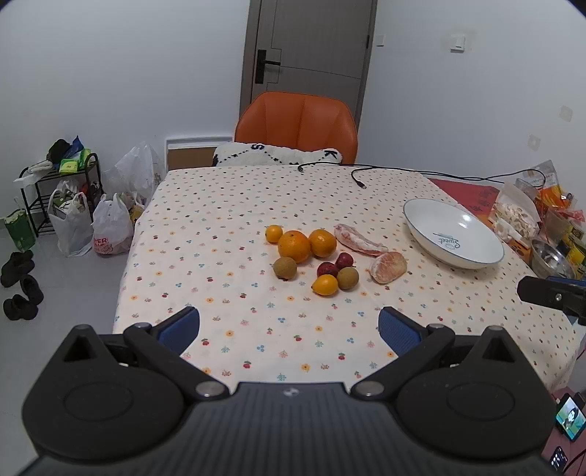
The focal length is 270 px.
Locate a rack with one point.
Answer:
(41, 202)

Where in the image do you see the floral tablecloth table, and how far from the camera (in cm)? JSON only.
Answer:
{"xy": [220, 220], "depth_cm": 41.3}

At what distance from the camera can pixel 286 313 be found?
11.00 inches

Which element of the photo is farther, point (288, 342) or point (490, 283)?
point (490, 283)

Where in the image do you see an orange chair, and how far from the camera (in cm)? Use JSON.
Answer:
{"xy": [297, 125], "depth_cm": 102.2}

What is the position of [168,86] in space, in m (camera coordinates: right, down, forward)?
(-0.766, -0.986, 1.364)

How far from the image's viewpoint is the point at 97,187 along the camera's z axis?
144.1 centimetres

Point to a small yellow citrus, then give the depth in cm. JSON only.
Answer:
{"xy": [324, 285], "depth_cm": 30.0}

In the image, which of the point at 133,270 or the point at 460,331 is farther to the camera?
the point at 133,270

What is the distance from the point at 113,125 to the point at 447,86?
1.96 metres

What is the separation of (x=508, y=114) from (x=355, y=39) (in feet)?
4.04

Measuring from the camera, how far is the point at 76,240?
1.28m

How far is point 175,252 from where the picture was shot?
0.34 m

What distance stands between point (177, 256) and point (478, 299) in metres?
0.42

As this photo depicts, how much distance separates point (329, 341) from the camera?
255 millimetres

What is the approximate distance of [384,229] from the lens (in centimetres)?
45.1

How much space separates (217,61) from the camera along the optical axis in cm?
136.5

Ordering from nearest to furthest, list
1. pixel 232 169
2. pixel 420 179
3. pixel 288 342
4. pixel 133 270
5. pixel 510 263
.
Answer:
pixel 288 342 < pixel 133 270 < pixel 510 263 < pixel 232 169 < pixel 420 179

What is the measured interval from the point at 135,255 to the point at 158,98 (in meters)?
1.55

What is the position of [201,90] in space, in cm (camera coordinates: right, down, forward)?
(-56.3, -96.8, 144.8)

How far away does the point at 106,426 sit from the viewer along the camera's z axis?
0.04m

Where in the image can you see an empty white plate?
[473, 256]
